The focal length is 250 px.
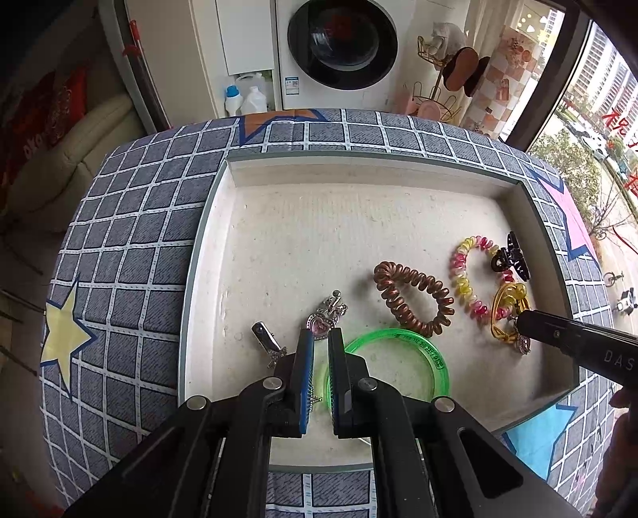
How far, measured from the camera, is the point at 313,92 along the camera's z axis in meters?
1.01

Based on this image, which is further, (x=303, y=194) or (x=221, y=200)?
(x=303, y=194)

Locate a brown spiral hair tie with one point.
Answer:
(415, 303)

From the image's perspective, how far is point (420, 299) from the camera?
163 millimetres

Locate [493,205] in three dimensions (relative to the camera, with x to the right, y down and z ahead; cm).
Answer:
(18.0, -7.1, 20.6)

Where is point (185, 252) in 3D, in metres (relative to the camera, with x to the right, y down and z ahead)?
(-0.111, -0.016, 0.180)

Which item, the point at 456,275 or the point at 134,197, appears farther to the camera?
the point at 134,197

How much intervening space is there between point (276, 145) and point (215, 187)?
0.10m

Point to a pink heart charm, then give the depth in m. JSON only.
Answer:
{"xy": [319, 327], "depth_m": 0.151}

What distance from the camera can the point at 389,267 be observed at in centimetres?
15.5

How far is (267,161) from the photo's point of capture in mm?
181

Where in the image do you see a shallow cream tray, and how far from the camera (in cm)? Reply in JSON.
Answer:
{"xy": [279, 223], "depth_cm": 18.7}

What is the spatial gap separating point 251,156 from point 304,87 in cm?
116.0

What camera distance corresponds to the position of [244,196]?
199mm

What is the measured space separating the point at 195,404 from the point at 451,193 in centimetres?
25.1

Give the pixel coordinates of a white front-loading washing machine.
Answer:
(339, 48)

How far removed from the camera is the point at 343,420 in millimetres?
67

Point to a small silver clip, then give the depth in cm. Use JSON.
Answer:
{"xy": [266, 339], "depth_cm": 14.5}

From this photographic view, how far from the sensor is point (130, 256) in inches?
6.97

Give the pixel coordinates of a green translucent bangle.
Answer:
(399, 359)

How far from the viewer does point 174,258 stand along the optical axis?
0.582 feet

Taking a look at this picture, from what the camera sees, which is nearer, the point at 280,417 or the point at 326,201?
the point at 280,417

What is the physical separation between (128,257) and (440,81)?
137.0 centimetres
